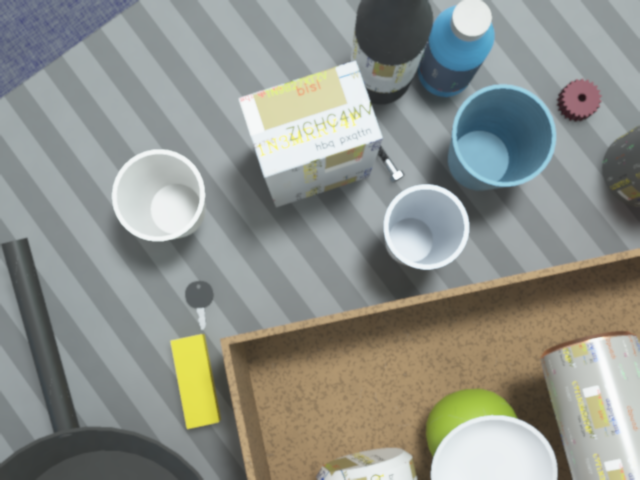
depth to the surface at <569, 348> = 58.2 centimeters
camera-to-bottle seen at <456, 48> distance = 63.9 centimeters
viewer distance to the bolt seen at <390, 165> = 72.7 centimeters
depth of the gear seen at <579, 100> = 74.3 centimeters
